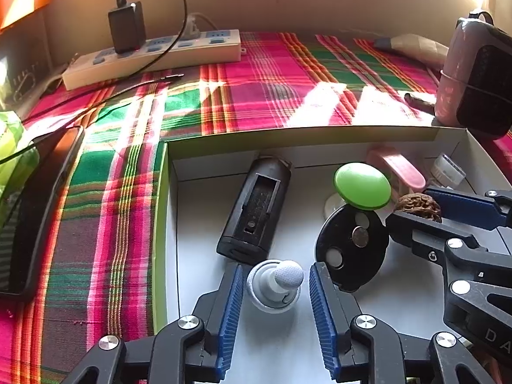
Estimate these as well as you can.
how wide the green knob is? [inches]
Answer: 1.3 inches
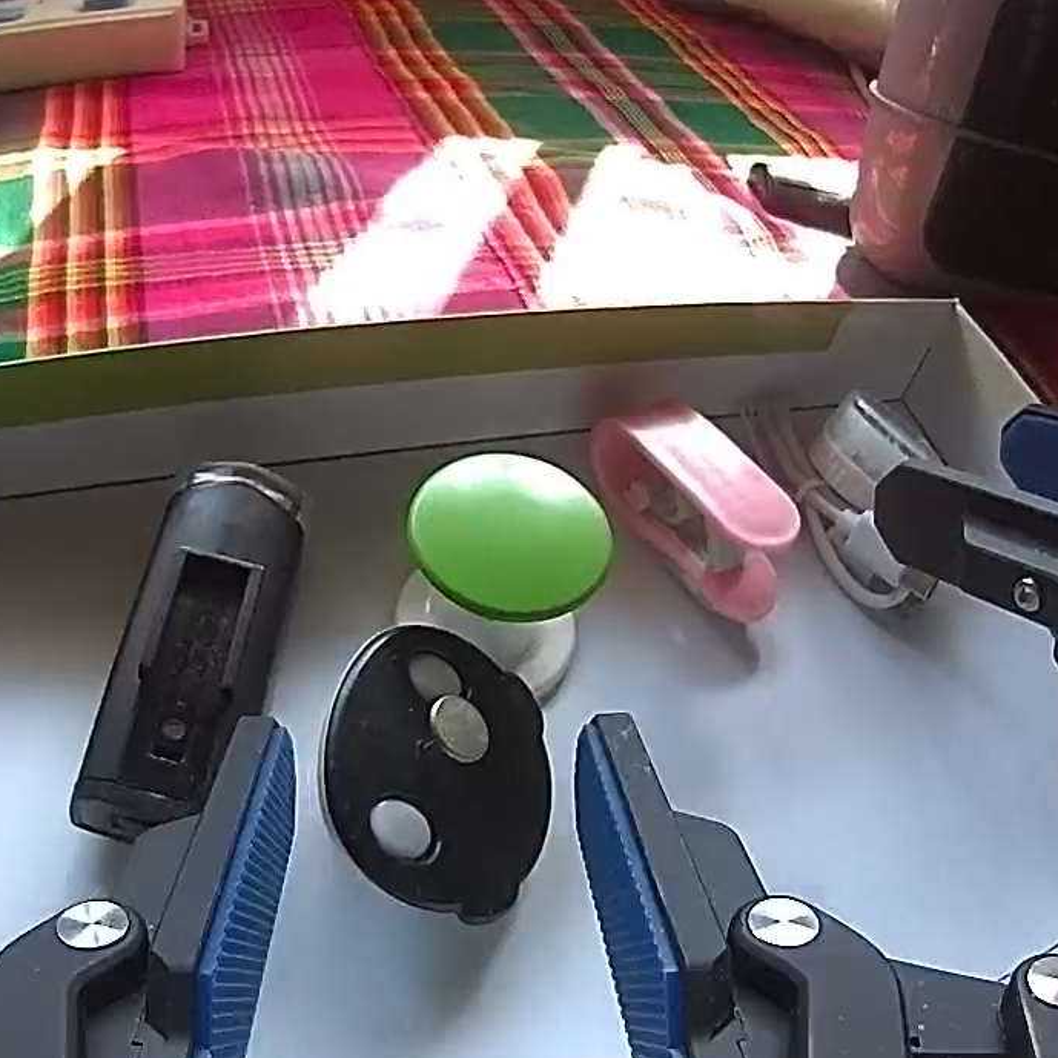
how wide the pink clip is? [inches]
Answer: 1.0 inches
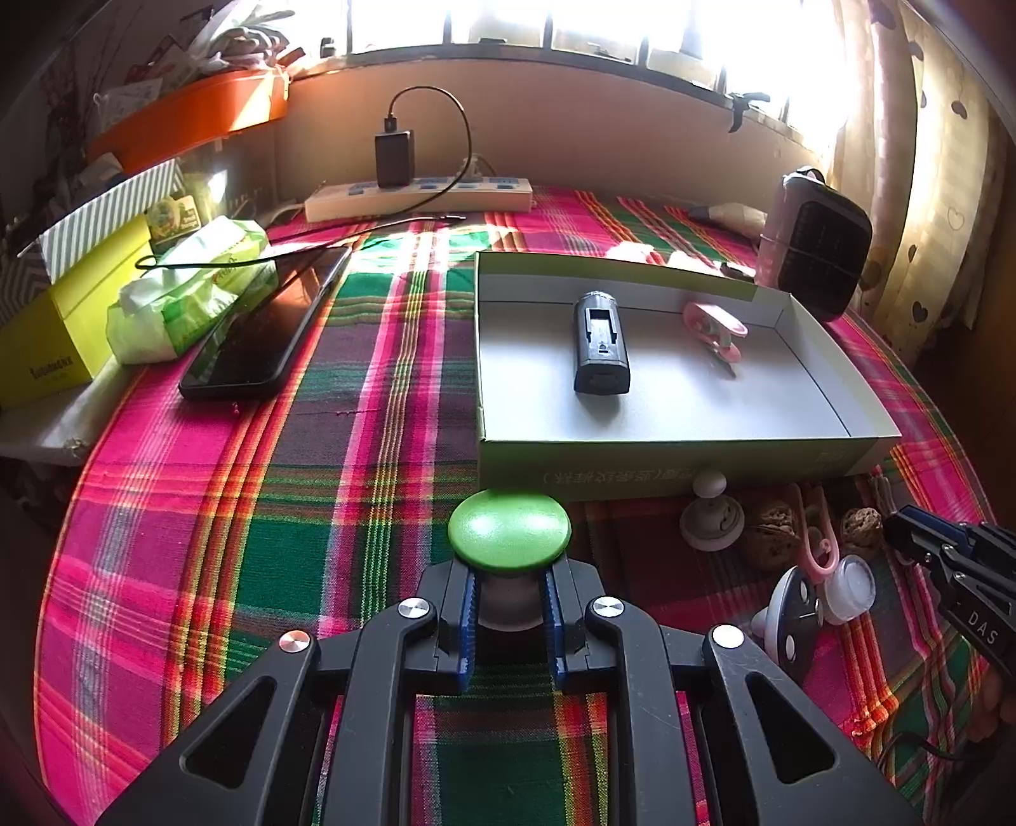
how wide the green cap is? [inches]
Answer: 1.3 inches
